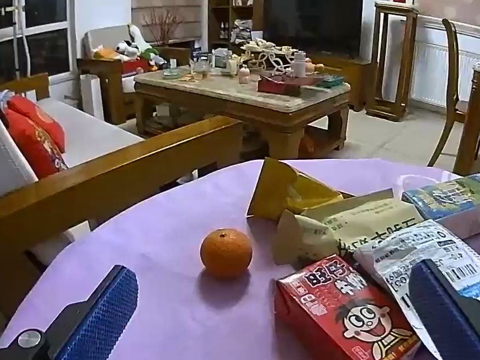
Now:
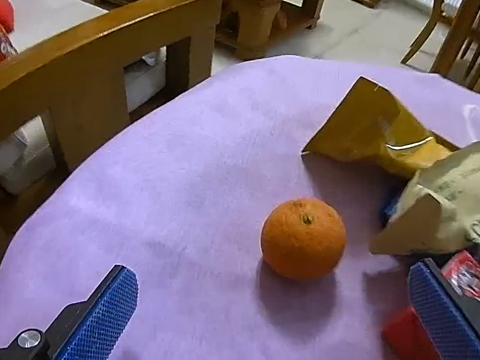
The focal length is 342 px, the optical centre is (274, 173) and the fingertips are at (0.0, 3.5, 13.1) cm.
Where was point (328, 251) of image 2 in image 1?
[236, 254]
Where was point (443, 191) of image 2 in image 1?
[330, 222]
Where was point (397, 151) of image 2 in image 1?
[303, 203]
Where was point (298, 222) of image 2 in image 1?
[219, 238]
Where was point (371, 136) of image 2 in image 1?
[282, 197]
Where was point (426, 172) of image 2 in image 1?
[313, 210]
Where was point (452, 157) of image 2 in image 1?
[345, 202]
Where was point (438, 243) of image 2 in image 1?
[312, 249]
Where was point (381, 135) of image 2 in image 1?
[288, 195]
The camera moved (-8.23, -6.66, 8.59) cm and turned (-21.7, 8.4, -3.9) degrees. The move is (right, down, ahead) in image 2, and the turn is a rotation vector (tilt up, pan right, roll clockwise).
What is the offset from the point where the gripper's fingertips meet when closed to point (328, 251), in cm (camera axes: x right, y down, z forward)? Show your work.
Same point in image 1: (236, 254)
Lens distortion: small
Without the rotation = (236, 254) rotated by (21.7, -8.4, 3.9) degrees = (183, 118)
Shift in x = 183 - 328 = -145 px
Pixels from centre = 183 - 274 = -91 px
Depth = (focal length × move right - pixels from centre × move ahead) / shift = (342 × (-8.23) - (-91) × 8.59) / (-145) = (-2814.66 - (-781.69)) / (-145) = -2032.97 / (-145) = 14.0 cm
Right of the camera = (x - centre x) × depth / focal length = (328 - 274) × 14.0 / 342 = 2.2 cm
Down from the camera = (y - centre y) × depth / focal length = (251 - 173) × 14.0 / 342 = 3.2 cm
From the fingertips = (right, down, depth) - fingertips = (2.2, 3.2, 14.0) - (0.0, 3.5, 13.1) = (2.2, -0.3, 0.9) cm
Between the fingers? maybe
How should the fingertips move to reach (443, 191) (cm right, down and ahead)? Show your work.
Same point in image 1: (330, 222)
Lens distortion: too large to triangulate
Estimated depth ≈ 15.8 cm
Right of the camera ≈ 8.5 cm
Down from the camera ≈ 0.9 cm
From the fingertips = (right, down, depth) - fingertips = (8.5, 0.9, 15.8) - (0.0, 3.5, 13.1) = (8.5, -2.6, 2.7) cm
Between the fingers? no
